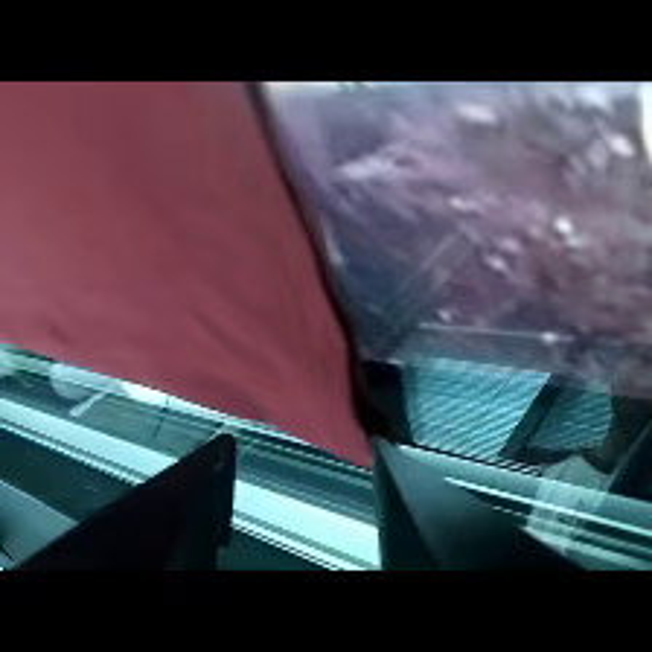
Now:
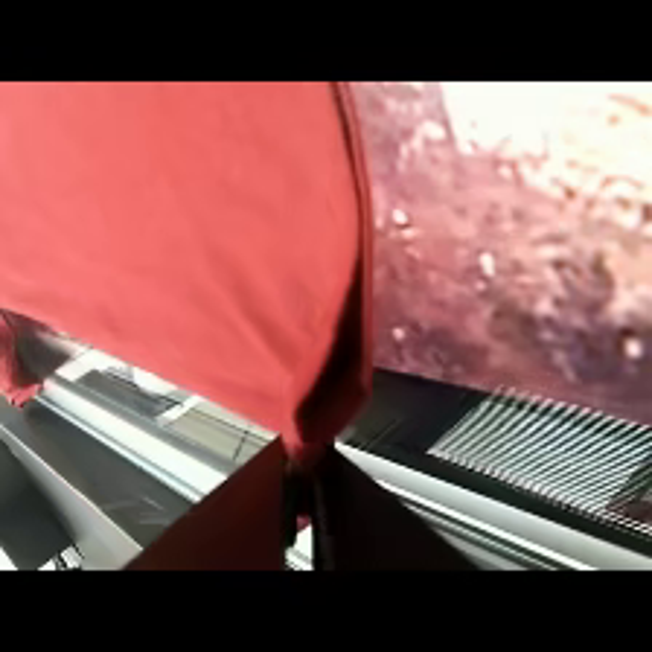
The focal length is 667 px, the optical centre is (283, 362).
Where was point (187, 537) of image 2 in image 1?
on the gripper
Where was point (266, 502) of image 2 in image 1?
on the gripper
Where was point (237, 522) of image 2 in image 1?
on the gripper
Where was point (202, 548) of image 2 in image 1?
on the gripper
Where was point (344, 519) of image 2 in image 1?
on the gripper
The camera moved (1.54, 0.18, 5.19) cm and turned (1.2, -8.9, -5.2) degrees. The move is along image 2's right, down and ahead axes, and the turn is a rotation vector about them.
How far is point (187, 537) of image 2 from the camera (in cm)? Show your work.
In image 1: it moves with the camera, so can't triangulate
Depth ≈ 10.9 cm
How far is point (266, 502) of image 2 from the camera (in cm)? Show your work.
In image 1: it moves with the camera, so can't triangulate
Depth ≈ 12.3 cm
